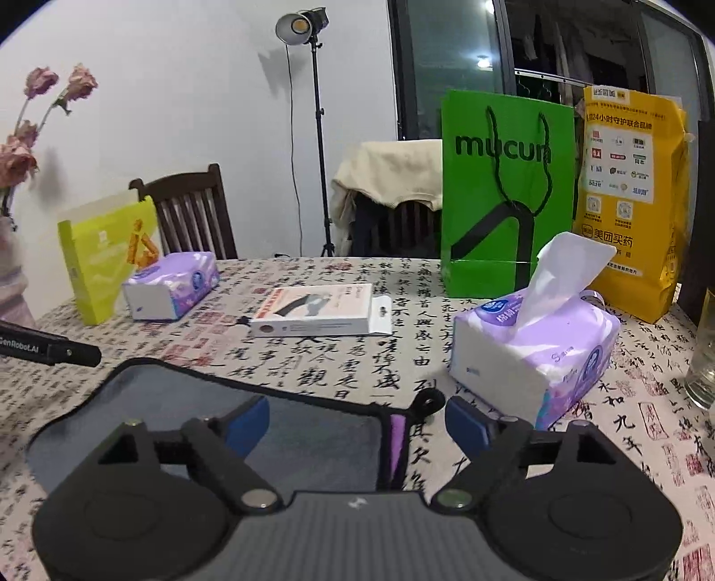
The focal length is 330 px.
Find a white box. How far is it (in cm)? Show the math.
Location: (334, 309)
Endpoints: (257, 311), (391, 309)
Span in the image = √((391 − 257)² + (311 − 309)²) = 134 px
Actual span ≈ 15.5 cm
Depth = focal length × actual span ÷ span in the image = 330 × 15.5 ÷ 134 = 38.2 cm
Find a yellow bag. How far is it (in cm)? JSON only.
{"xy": [616, 170], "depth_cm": 29.0}
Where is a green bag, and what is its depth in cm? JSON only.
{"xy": [507, 150], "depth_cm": 32.3}
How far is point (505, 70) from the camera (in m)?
1.295
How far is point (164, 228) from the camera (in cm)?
82.5
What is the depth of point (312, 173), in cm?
152.0
